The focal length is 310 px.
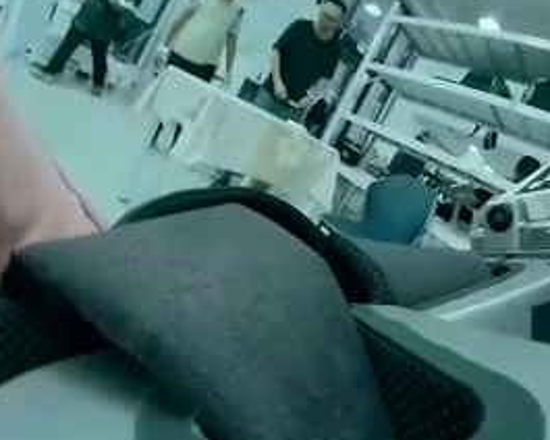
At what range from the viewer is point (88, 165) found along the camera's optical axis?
182.7cm

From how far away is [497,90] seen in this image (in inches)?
61.43

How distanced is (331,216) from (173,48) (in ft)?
6.342

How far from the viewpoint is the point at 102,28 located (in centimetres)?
279.0

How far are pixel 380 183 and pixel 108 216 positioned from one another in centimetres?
149.6

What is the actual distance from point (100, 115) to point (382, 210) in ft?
8.626

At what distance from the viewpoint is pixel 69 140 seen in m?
1.963

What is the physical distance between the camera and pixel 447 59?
2105mm

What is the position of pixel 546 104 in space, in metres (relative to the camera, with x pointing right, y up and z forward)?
(1.437, 0.558, 1.210)

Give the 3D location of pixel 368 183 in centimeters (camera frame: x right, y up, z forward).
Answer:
(60.7, 22.8, 198.2)

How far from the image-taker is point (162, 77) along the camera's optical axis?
4.817 feet

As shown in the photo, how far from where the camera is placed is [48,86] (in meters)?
2.629

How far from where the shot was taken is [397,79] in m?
1.963

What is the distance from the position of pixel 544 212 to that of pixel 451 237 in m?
1.733

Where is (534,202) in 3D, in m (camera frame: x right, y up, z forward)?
(0.150, 0.004, 0.147)

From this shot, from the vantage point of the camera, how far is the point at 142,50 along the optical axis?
4.056m
